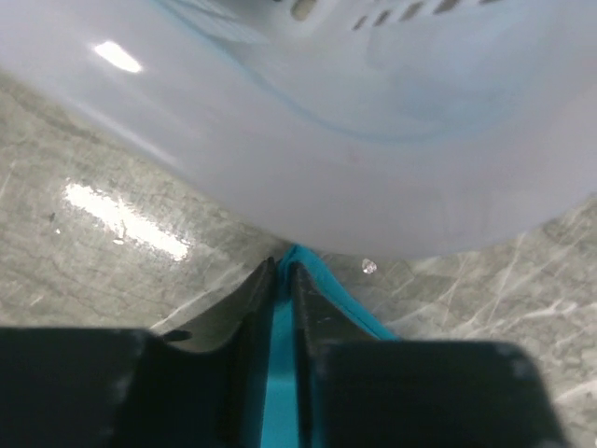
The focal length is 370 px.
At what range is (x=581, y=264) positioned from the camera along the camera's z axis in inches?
6.67

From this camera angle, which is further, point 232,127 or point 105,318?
point 105,318

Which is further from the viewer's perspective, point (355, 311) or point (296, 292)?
point (355, 311)

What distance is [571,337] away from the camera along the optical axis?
179mm

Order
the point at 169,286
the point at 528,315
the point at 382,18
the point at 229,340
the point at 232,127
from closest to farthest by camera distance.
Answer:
the point at 232,127, the point at 229,340, the point at 382,18, the point at 169,286, the point at 528,315

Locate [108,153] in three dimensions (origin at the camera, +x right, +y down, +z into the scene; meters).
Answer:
(-0.070, -0.027, 0.135)

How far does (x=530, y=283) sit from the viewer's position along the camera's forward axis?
0.17 meters

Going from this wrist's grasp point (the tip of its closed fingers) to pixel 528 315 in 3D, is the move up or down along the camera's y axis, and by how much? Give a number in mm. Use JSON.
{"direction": "down", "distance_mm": 25}

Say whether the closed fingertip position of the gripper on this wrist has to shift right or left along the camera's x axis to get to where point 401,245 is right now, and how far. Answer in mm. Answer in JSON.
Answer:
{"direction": "right", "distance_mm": 19}

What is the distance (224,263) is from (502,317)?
0.13 m

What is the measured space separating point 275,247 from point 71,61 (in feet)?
0.40

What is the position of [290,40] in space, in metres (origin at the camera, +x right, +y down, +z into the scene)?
(-0.002, -0.066, 0.130)

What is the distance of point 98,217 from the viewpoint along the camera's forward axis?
5.52 inches

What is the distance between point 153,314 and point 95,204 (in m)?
0.05

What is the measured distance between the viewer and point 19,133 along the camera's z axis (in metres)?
0.13

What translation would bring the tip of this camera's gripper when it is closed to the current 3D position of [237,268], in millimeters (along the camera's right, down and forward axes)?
(-19, 0, 2)

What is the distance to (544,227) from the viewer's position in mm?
162

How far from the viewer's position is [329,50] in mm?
124

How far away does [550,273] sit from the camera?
16.9 centimetres

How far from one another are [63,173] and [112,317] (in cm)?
6.1

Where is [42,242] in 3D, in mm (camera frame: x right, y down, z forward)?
(-99, 6, 140)

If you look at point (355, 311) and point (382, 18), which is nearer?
point (382, 18)

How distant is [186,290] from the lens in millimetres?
151

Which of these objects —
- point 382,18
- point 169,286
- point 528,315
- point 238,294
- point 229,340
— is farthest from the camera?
point 528,315

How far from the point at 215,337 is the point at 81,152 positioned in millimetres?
100

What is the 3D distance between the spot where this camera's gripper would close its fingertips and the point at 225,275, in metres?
0.02

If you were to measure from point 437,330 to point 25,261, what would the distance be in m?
0.18
